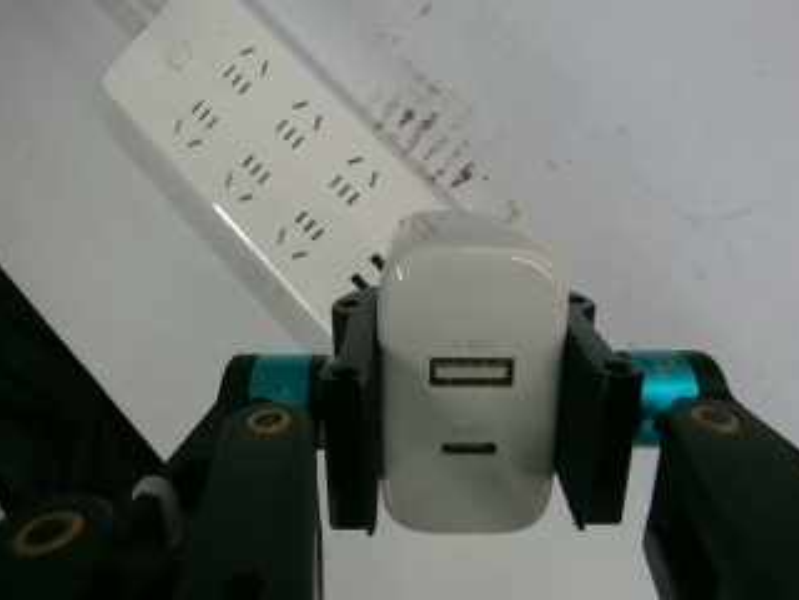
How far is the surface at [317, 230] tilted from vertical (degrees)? about 88 degrees
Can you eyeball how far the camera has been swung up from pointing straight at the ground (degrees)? about 9 degrees
